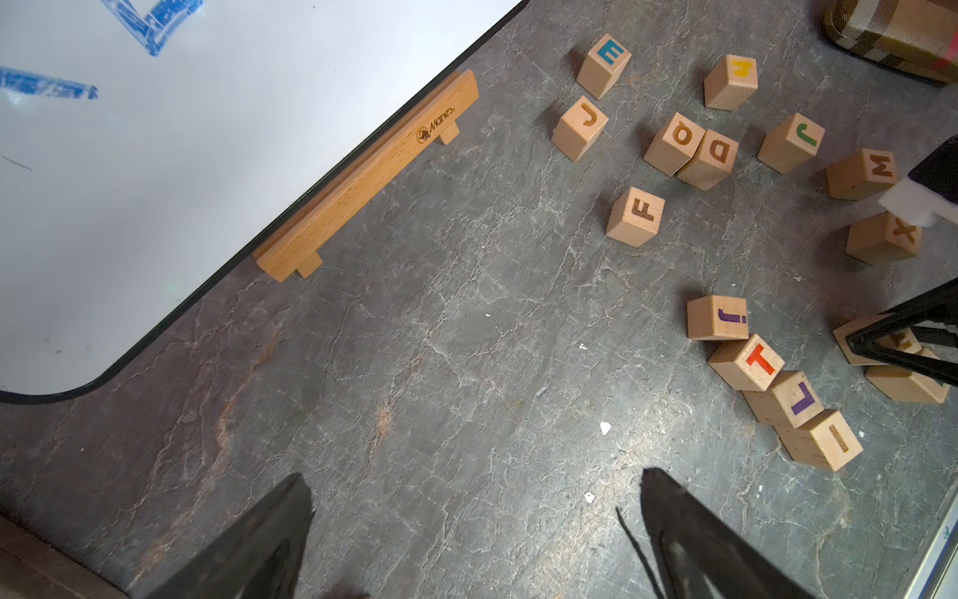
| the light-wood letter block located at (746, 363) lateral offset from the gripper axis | 20.0 cm to the right |
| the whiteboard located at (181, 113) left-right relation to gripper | Left |
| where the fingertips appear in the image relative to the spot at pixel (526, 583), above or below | Above |
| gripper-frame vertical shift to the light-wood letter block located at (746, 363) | 6.4 cm down |
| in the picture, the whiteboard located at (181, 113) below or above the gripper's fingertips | Above |
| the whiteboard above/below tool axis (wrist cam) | 8.9 cm up |
